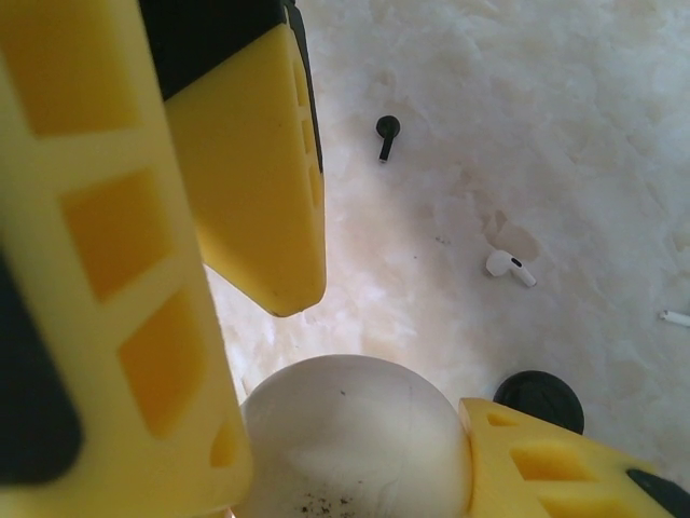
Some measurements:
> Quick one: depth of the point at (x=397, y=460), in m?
It's 0.067 m away.
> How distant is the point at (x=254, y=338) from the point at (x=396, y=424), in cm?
Roughly 20.6 cm.
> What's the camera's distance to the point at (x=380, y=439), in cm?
Around 6.8 cm.
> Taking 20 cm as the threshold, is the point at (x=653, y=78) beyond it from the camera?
Yes
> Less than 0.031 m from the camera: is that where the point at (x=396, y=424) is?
No
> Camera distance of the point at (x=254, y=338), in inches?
I'd estimate 10.4 in.
